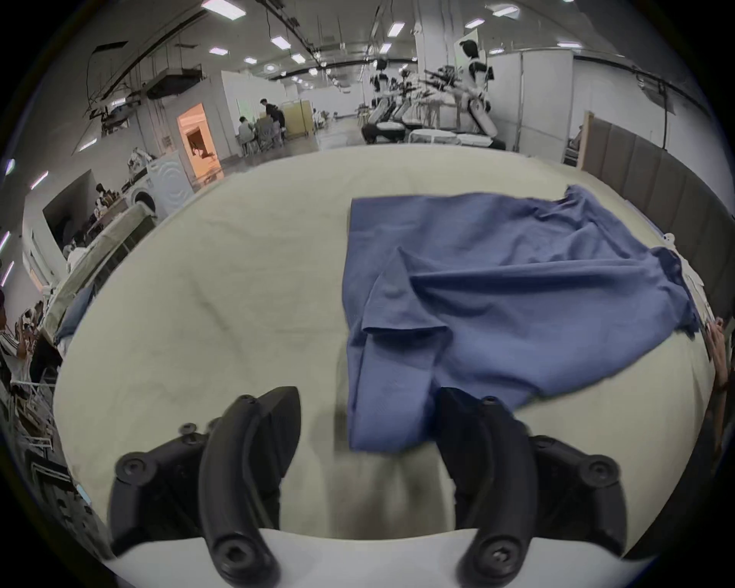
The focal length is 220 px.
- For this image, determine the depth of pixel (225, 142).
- 460.2 centimetres.
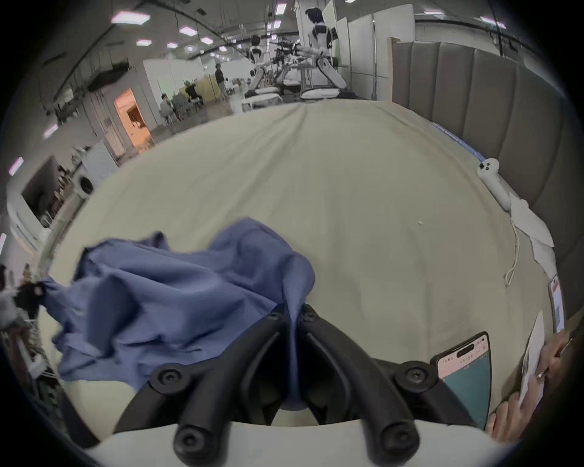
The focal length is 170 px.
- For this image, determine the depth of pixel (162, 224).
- 22.5 centimetres.
